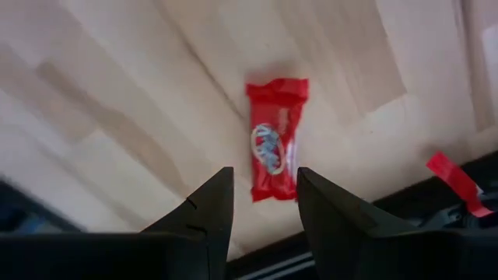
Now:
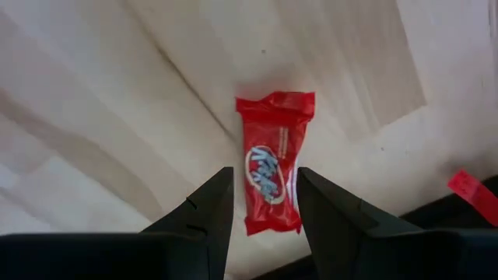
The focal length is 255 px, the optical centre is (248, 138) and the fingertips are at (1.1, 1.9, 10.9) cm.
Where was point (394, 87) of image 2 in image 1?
[379, 78]
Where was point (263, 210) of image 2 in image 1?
[266, 180]
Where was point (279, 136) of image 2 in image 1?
[280, 115]
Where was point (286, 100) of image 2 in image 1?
[285, 85]
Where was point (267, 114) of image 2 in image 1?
[270, 97]
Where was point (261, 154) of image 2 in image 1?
[265, 130]
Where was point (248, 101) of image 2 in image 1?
[255, 86]
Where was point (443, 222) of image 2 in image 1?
[424, 199]
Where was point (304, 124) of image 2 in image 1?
[300, 105]
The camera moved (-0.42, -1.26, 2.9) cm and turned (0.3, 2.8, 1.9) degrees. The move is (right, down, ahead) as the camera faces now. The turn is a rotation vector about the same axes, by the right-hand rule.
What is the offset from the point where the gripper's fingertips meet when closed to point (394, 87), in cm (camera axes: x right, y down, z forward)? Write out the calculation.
In image 1: (379, 78)
Lens distortion: small
With the camera's turn undone = (379, 78) rotated by (-0.3, -2.8, -1.9) degrees = (362, 77)
Parallax in x = 362 - 394 = -32 px
Pixels from centre = 362 - 248 = 114 px
Depth = (focal length * move right - pixels from centre * move ahead) / parallax = (255 * (-0.42) - 114 * 2.9) / (-32) = (-107.1 - 330.6) / (-32) = -437.7 / (-32) = 13.7 cm
Right of the camera: about 8.0 cm
Down from the camera: about -2.8 cm
Offset = (right, down, depth) - fingertips = (8.0, -2.8, 13.7) - (1.1, 1.9, 10.9) = (6.9, -4.7, 2.8) cm
Between the fingers? no
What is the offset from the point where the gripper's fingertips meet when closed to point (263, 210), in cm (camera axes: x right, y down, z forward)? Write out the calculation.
In image 1: (266, 180)
Lens distortion: small
With the camera's turn undone = (266, 180) rotated by (-0.3, -2.8, -1.9) degrees = (255, 181)
Parallax in y = 181 - 210 = -29 px
Pixels from centre = 181 - 138 = 43 px
Depth = (focal length * move down - pixels from centre * move ahead) / parallax = (255 * (-1.26) - 43 * 2.9) / (-29) = (-321.3 - 124.7) / (-29) = -446 / (-29) = 15.4 cm
Right of the camera = (x - centre x) * depth / focal length = (263 - 248) * 15.4 / 255 = 0.9 cm
Down from the camera = (y - centre y) * depth / focal length = (210 - 138) * 15.4 / 255 = 4.3 cm
Offset = (right, down, depth) - fingertips = (0.9, 4.3, 15.4) - (1.1, 1.9, 10.9) = (-0.2, 2.4, 4.5) cm
Between the fingers? no
